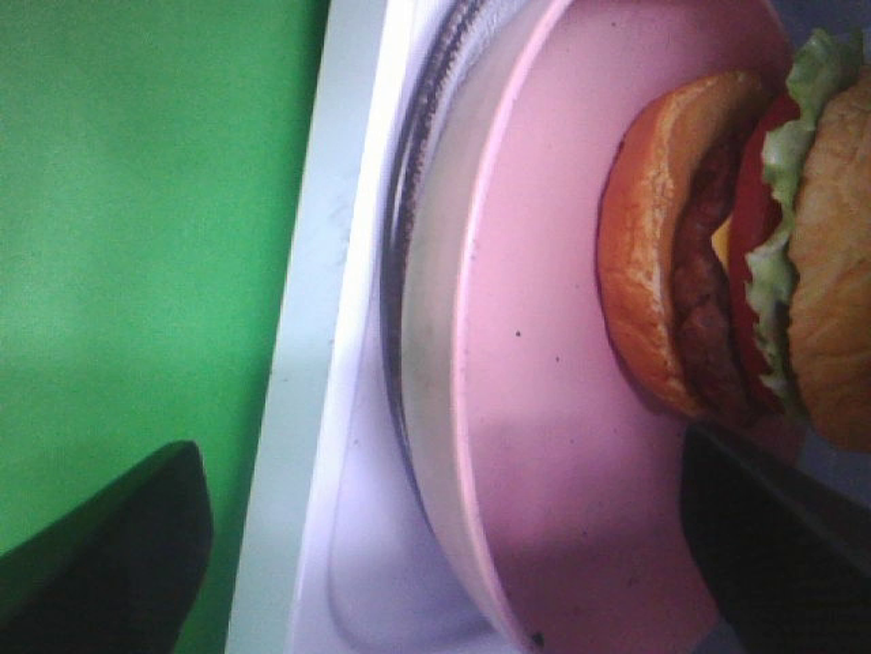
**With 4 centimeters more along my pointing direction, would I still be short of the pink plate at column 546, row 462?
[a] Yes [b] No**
a

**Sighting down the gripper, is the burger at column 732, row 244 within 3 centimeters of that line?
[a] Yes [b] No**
b

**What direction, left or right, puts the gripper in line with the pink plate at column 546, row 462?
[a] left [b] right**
b

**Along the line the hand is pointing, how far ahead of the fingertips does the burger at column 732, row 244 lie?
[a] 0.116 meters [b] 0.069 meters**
b

